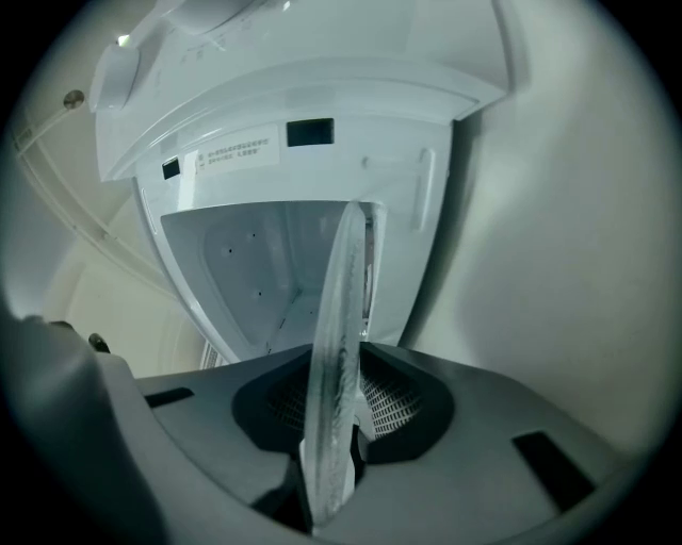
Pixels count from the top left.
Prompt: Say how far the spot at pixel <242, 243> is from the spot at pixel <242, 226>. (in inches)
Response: 1.1

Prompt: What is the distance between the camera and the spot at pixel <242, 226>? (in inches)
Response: 9.0

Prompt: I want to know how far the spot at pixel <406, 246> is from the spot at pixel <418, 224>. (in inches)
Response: 0.5

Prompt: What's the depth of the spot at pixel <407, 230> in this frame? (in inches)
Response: 3.0

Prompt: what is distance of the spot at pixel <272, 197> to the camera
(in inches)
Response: 2.9

